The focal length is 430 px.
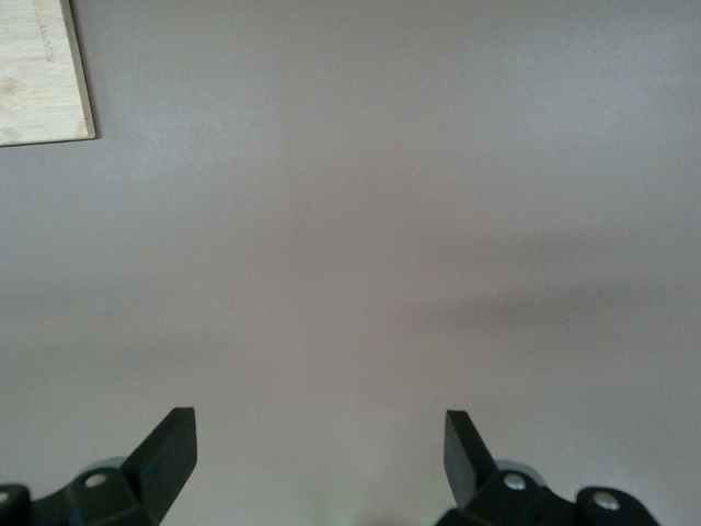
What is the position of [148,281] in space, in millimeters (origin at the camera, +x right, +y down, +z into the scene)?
(-279, 22, 575)

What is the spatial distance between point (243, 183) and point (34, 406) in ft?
1.51

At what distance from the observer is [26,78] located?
50.2cm

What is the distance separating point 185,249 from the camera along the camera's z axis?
564 millimetres

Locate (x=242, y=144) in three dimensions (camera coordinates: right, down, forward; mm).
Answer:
(-139, -152, 533)

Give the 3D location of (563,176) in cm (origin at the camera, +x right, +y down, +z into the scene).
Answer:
(26.9, -11.2, 53.9)

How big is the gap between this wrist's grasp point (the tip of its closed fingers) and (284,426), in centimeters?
50.3

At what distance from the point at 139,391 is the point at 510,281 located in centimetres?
55.0

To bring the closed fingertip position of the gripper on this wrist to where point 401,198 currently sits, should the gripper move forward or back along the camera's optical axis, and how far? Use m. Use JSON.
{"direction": "forward", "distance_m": 0.383}

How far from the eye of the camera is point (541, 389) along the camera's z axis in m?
0.61

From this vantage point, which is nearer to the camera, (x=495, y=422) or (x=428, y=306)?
(x=428, y=306)

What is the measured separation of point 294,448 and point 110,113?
524 millimetres

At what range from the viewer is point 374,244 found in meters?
0.56

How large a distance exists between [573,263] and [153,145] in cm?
56.8

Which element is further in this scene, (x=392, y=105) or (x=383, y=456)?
(x=383, y=456)

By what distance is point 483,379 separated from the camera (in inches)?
23.80

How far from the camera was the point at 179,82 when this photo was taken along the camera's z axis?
516 mm

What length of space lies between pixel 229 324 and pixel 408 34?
0.44 meters

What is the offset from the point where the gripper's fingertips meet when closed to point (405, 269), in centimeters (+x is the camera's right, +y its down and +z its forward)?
(8.1, -5.4, 40.4)

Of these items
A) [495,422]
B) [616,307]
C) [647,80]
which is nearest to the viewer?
[647,80]

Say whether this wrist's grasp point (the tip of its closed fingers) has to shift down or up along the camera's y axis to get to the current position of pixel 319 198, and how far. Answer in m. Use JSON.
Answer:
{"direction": "up", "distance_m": 0.145}

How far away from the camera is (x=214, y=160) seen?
53.7 cm

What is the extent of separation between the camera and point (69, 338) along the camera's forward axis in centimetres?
59.5

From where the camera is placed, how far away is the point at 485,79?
0.51 meters

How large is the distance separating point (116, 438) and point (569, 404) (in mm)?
673

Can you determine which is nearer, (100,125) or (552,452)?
(100,125)

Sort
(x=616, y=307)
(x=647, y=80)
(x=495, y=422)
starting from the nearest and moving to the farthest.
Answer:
(x=647, y=80)
(x=616, y=307)
(x=495, y=422)
